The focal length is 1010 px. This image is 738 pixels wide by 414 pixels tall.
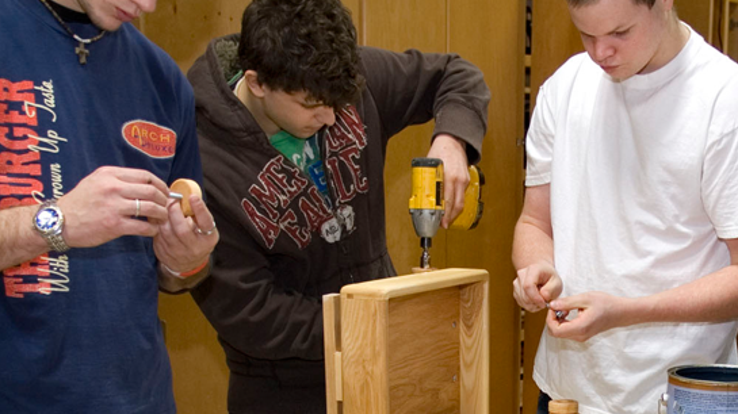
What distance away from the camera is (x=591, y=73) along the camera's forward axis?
2003 mm

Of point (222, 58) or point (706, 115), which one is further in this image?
point (222, 58)

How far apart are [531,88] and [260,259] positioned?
2315 millimetres

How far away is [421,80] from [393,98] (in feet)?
0.35

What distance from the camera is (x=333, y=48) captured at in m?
2.08

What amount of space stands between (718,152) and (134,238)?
1028mm

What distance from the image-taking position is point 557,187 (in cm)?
201

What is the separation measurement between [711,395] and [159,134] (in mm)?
1024

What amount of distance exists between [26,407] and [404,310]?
63 centimetres

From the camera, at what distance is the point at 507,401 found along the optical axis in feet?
13.4

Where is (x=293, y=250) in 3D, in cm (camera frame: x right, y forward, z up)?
(-16, 217, -9)

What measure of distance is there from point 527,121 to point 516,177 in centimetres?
30

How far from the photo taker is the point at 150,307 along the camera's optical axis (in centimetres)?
177

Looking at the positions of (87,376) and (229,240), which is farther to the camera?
(229,240)

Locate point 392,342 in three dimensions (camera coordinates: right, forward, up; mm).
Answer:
(41, 1762, -238)

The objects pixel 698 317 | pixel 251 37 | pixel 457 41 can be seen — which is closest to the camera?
pixel 698 317

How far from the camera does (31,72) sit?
1659mm

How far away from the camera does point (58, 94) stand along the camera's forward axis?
1.68m

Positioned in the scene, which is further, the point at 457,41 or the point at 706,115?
the point at 457,41

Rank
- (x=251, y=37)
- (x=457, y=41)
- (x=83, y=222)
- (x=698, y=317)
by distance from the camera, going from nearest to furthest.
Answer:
(x=83, y=222), (x=698, y=317), (x=251, y=37), (x=457, y=41)

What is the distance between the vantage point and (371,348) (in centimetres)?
171

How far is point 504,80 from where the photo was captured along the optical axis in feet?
13.2

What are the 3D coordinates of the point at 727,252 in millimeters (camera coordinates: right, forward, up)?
(676, 1849, -85)
